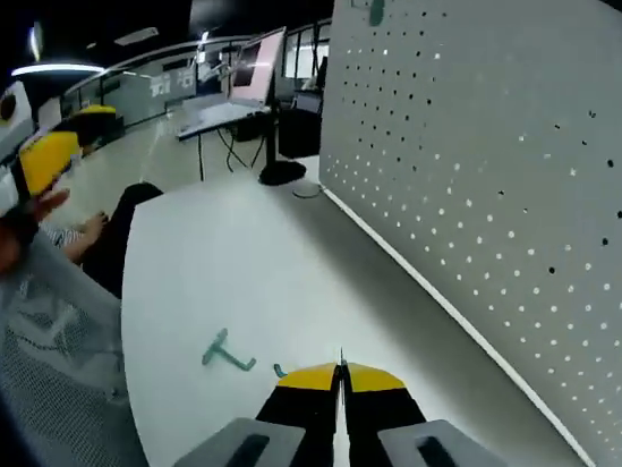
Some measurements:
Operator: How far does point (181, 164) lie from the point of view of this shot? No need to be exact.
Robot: It's about 273 cm away.
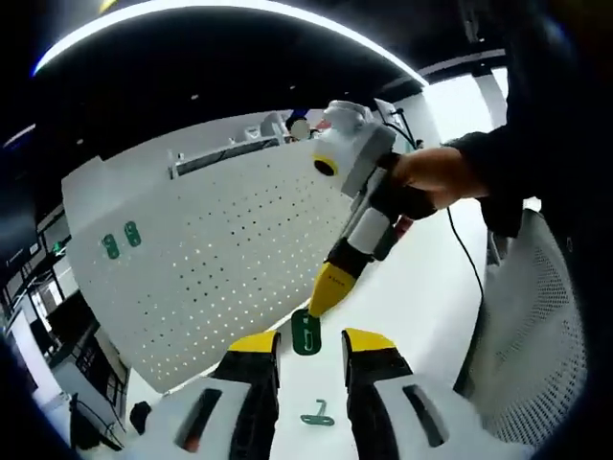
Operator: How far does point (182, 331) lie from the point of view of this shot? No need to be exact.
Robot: It's about 30 cm away.
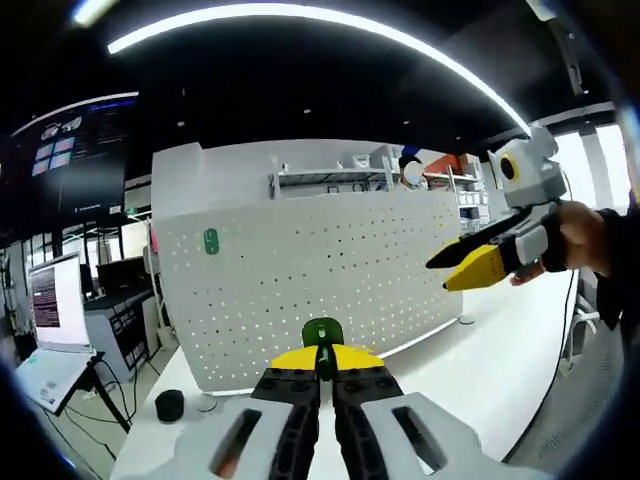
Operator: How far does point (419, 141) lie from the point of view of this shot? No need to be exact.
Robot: It's about 340 cm away.
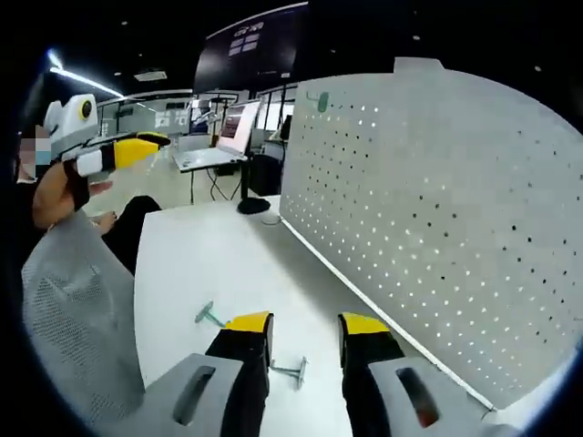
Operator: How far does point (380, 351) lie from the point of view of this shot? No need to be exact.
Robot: It's about 6 cm away.
